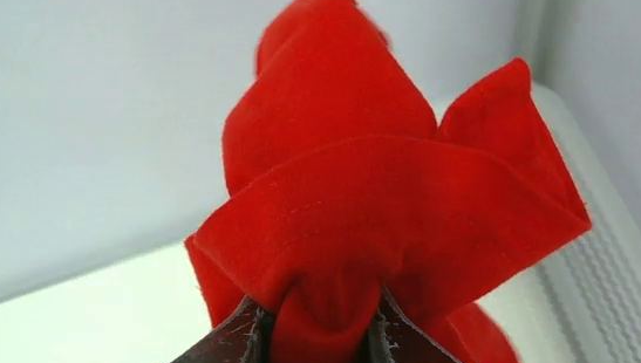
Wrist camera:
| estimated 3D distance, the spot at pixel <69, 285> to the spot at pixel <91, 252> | 4.9 centimetres. |
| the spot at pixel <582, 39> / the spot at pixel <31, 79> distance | 40.1 centimetres. |
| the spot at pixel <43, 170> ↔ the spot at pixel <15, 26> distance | 16.1 centimetres. |
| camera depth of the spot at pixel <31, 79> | 36.3 centimetres. |
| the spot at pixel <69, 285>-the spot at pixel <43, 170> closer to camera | The spot at pixel <43, 170>. |
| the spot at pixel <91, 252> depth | 59.3 centimetres. |
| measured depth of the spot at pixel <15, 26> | 32.7 centimetres. |
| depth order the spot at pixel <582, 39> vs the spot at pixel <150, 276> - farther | The spot at pixel <150, 276>. |
